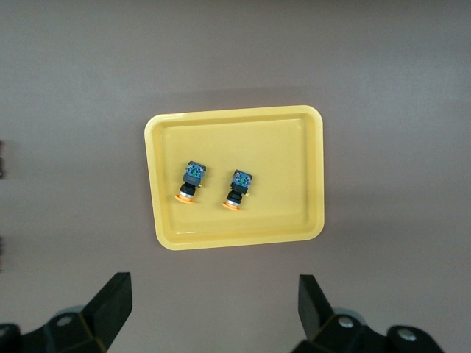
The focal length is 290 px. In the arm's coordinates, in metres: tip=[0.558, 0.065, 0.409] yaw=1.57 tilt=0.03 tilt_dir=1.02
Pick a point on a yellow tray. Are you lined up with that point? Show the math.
Yellow tray: pixel (274, 143)
Going straight down, the gripper lands at: (225, 180)
Gap right in the picture ≈ 0.097 m
Gap up in the picture ≈ 0.074 m
Picture right, in the arm's axes = (cos(yaw), sin(yaw)) = (cos(1.57), sin(1.57)) = (0.001, 1.000)
Picture up, in the arm's axes = (-sin(yaw), cos(yaw)) = (-1.000, 0.001)
Move = gap right * picture right + gap up * picture up = 0.097 * (0.001, 1.000) + 0.074 * (-1.000, 0.001) = (-0.074, 0.097) m
Goal = tip + move = (0.558, 0.065) + (-0.074, 0.097) = (0.484, 0.162) m
Length of the move = sqrt((-0.074)^2 + 0.097^2) = 0.122 m
Lined up (within 0.02 m)? 0.122 >= 0.02, so no
